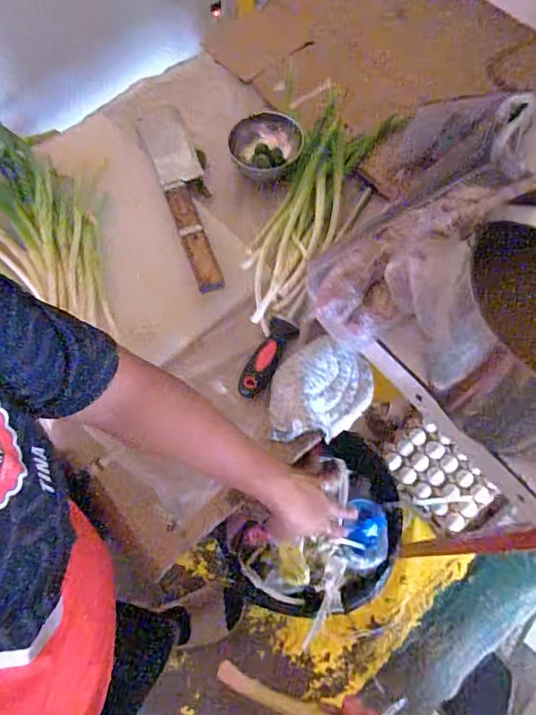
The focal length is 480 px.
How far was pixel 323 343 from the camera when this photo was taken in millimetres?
614

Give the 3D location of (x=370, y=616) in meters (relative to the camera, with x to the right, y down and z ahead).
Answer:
(0.254, 0.639, 1.195)

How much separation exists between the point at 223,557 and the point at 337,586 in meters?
0.216

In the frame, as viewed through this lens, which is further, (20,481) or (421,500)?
(421,500)

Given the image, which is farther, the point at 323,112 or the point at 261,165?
the point at 323,112

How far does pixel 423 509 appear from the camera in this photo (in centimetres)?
116.0

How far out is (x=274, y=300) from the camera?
2.165 ft

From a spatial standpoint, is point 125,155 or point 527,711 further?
point 527,711

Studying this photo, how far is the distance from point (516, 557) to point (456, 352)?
3.257 feet

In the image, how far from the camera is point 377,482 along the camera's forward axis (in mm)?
955

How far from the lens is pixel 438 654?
1204mm

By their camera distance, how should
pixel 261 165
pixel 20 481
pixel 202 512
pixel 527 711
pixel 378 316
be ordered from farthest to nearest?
pixel 527 711, pixel 261 165, pixel 202 512, pixel 378 316, pixel 20 481

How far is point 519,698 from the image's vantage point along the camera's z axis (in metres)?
1.145

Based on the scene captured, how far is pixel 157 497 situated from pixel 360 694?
38.20 inches

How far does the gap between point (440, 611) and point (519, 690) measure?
23.3 centimetres

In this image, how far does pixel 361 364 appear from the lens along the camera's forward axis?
2.023ft

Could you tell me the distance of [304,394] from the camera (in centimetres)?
57.3

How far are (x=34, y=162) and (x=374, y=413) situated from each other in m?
0.946

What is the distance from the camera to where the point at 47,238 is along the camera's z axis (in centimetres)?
70.0

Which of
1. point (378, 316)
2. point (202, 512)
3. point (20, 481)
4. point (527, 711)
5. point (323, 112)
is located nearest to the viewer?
point (20, 481)

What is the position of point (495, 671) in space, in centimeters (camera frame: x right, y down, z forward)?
(55.1, 76.1, 117.2)

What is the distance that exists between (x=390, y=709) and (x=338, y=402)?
98.5cm

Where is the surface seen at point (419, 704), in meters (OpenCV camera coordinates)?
(0.368, 0.842, 1.173)
